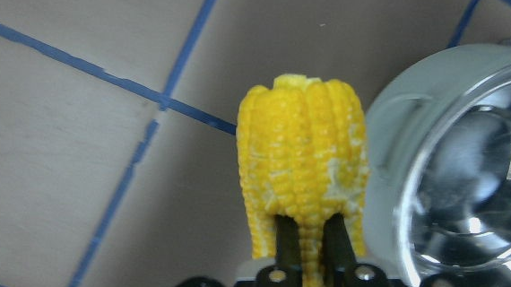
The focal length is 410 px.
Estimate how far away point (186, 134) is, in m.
0.42
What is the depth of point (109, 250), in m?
0.42
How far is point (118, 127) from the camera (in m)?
0.41
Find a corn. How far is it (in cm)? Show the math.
Pixel: (302, 148)
Endpoints: (242, 194), (365, 184)
Span in pixels = sqrt((365 - 242)^2 + (194 - 184)^2) = 123 px
True span ≈ 4.8 cm
Depth = focal length * true span / span in pixels = 410 * 4.8 / 123 = 16.0 cm
